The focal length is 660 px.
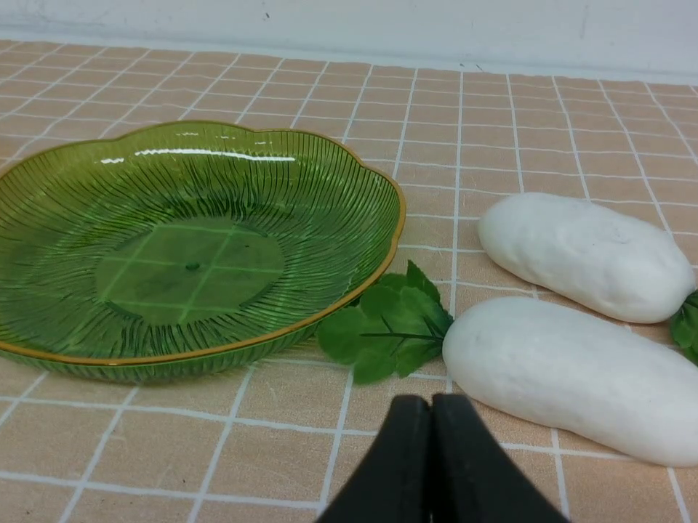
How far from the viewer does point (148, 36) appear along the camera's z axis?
76.9 centimetres

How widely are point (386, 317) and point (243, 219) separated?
16.2 cm

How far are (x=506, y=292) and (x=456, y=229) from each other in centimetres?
7.3

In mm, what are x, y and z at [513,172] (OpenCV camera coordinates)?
(131, -71, 516)

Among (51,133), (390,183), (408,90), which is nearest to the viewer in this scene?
(390,183)

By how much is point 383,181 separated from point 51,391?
0.217 m

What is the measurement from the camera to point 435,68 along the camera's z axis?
0.717m

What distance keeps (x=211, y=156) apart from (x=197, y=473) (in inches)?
9.73

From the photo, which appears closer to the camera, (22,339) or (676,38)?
(22,339)

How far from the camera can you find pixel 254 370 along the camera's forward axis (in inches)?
13.30

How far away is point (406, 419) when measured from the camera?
10.3cm

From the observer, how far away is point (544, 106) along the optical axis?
622 mm

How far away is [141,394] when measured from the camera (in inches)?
12.89

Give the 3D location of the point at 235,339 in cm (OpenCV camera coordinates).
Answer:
(-6.0, 4.1, 35.5)

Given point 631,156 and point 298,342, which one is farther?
point 631,156

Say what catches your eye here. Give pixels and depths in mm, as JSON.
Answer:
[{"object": "radishes", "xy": [583, 374], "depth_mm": 283}]

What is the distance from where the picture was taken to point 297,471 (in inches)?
11.41

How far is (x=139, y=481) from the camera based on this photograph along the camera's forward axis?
0.946 ft
